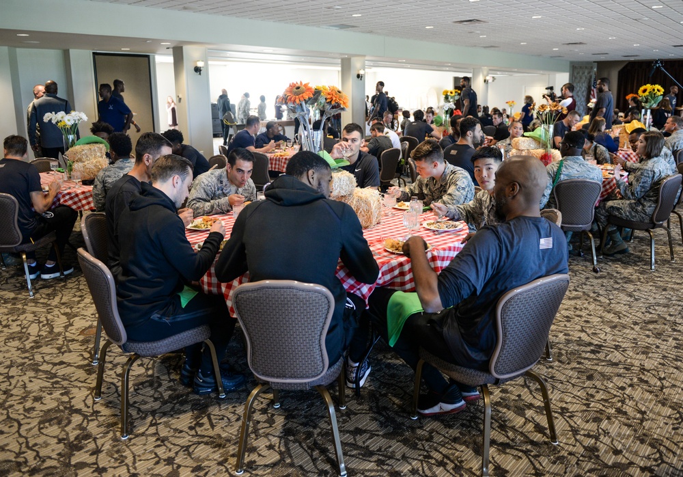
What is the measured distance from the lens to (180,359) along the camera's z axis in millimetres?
3438

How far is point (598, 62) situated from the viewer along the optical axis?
25.5 meters

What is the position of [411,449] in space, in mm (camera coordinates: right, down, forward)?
(319, 959, 2543)

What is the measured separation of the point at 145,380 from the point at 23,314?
5.28ft

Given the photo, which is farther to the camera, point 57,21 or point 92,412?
point 57,21

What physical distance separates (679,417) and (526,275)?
4.49 feet

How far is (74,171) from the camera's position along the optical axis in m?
5.28

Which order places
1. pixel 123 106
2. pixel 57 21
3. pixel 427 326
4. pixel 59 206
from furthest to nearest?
pixel 123 106, pixel 57 21, pixel 59 206, pixel 427 326

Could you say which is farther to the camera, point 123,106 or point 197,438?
point 123,106

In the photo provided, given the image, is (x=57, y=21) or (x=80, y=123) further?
(x=80, y=123)

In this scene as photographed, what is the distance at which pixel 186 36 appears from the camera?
32.9 ft

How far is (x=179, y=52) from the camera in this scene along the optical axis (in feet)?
36.4

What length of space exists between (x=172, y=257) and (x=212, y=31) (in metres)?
8.96

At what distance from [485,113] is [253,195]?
9973 mm

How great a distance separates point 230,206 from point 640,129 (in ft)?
18.9

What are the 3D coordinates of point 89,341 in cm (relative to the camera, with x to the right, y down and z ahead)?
(-167, 68, 371)

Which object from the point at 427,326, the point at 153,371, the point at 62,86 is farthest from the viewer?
the point at 62,86

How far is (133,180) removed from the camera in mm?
3305

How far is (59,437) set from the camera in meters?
2.66

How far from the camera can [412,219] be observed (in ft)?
10.4

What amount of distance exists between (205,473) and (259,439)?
12.5 inches

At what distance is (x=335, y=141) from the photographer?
312 inches

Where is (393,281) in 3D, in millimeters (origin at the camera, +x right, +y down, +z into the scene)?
(265, 223, 2873)
